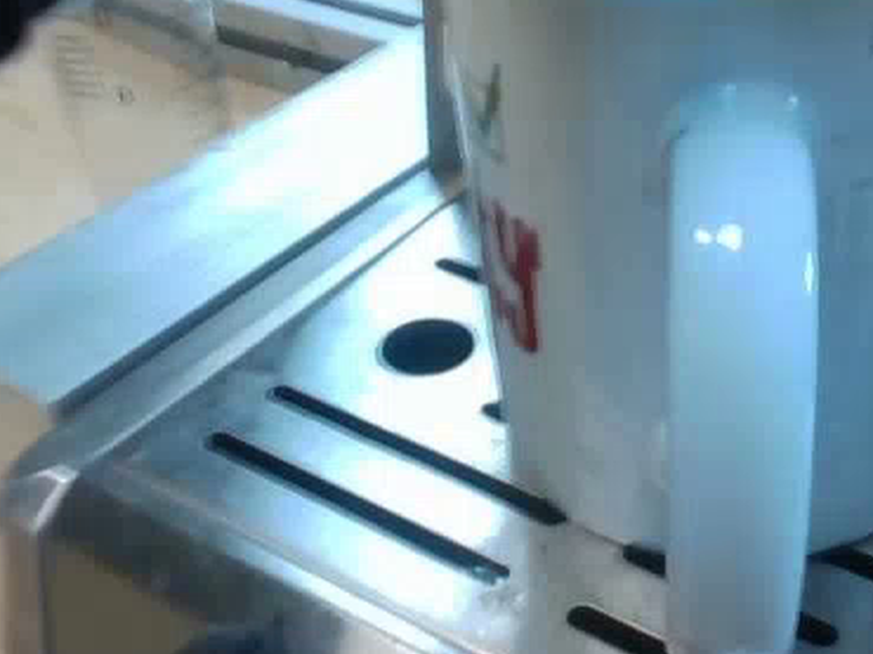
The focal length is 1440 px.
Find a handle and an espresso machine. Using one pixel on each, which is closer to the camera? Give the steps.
Handle: pixel (744, 239), depth ≈ 14.9 cm
Espresso machine: pixel (220, 407), depth ≈ 25.8 cm
Compare the depths: 14.9 < 25.8
Closer: handle
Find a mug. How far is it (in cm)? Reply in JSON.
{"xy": [732, 10], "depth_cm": 16.4}
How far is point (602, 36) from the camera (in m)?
0.170
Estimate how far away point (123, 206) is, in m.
0.329
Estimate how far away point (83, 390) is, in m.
0.273
